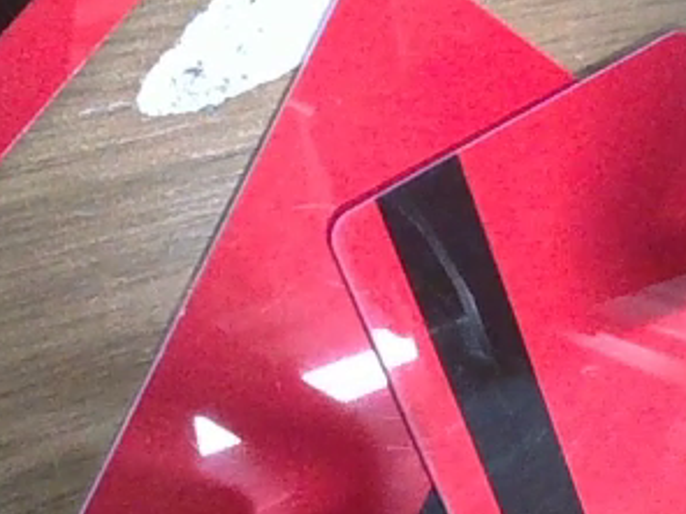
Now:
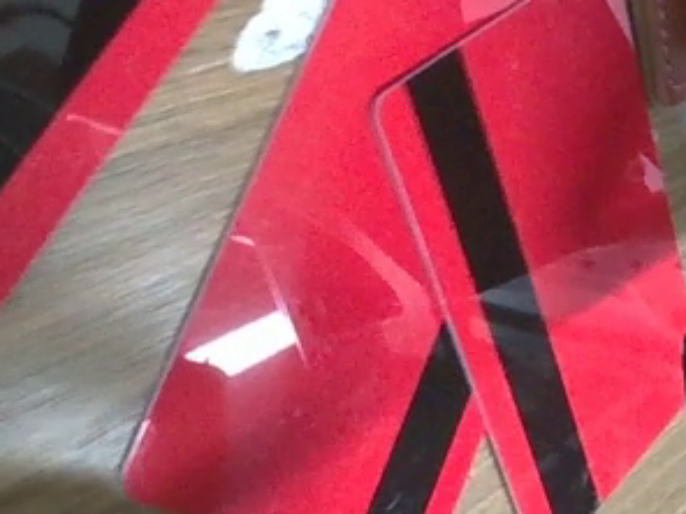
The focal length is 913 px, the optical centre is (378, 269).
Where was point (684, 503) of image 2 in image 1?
out of view
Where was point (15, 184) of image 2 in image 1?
out of view
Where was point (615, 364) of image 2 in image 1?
[675, 482]
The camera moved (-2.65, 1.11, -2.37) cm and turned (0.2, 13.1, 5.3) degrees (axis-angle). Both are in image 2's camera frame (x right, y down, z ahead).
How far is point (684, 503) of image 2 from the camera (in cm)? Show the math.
Same point in image 1: out of view, so can't triangulate
Depth by eye ≈ 18.0 cm
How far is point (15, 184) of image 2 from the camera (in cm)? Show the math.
Same point in image 1: out of view, so can't triangulate
Depth by eye ≈ 8.7 cm
